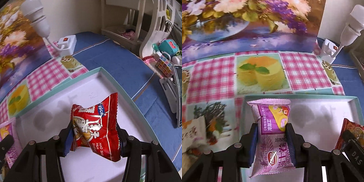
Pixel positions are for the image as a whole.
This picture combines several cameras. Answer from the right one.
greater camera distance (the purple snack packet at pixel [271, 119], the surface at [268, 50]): the surface at [268, 50]
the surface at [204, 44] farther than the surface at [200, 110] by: 3.6 cm
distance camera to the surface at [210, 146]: 14.1 cm
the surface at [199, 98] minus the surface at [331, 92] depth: -5.7 cm
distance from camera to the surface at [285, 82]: 22.8 cm
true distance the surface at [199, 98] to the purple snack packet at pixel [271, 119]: 17.3 cm
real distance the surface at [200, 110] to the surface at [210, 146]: 7.7 cm
